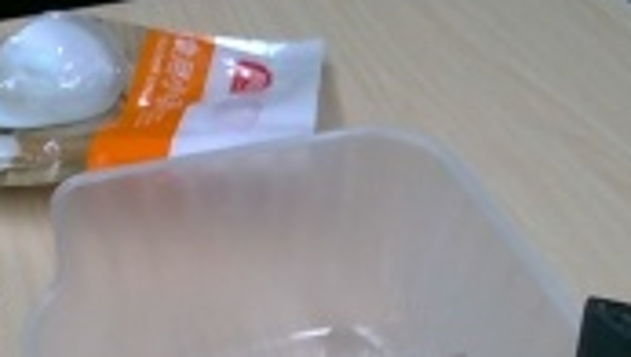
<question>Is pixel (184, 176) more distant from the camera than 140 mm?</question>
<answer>Yes.</answer>
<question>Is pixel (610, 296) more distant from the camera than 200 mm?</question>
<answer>Yes.</answer>
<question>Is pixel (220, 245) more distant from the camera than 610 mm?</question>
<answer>No.</answer>
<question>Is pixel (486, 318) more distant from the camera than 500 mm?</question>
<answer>No.</answer>
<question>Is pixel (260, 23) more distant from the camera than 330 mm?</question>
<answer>Yes.</answer>
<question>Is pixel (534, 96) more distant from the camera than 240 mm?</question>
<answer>Yes.</answer>
